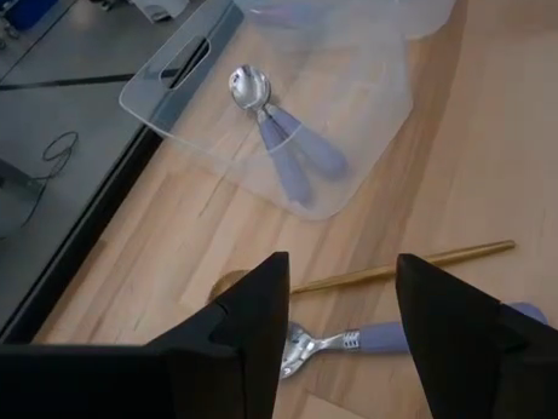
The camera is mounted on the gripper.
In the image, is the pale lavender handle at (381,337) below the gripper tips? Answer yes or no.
Yes.
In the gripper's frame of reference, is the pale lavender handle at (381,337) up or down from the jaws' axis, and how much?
Down by 74 millimeters.
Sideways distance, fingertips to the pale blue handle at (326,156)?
Left by 2 millimeters.
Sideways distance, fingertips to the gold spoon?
Right by 71 millimeters.
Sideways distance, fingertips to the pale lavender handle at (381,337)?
Right by 24 millimeters.
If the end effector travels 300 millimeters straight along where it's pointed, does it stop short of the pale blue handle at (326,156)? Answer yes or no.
No.
